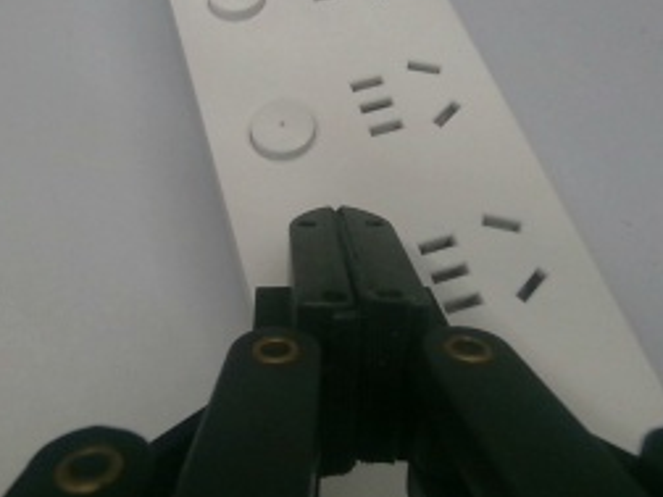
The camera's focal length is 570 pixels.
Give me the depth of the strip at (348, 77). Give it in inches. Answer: 5 in.
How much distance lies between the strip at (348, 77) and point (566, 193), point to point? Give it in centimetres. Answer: 7 cm.
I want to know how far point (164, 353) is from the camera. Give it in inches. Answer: 5 in.
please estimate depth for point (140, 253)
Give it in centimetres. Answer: 15 cm.
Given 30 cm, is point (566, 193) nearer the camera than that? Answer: Yes.
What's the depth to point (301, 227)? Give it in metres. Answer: 0.10 m.
